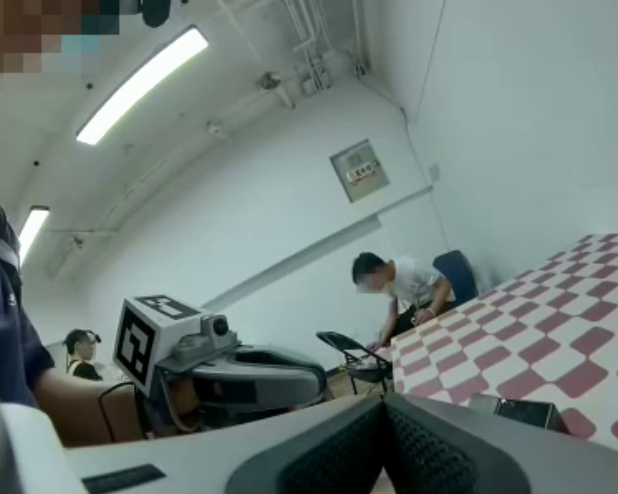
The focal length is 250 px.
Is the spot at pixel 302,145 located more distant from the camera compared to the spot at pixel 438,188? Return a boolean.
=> True
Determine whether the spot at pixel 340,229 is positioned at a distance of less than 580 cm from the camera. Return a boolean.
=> True
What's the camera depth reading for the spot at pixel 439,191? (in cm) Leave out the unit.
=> 231
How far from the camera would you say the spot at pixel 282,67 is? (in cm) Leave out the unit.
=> 238
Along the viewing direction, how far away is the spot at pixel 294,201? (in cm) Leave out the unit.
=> 281
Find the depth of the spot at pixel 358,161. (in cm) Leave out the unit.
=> 261
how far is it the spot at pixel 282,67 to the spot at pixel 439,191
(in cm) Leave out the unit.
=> 207
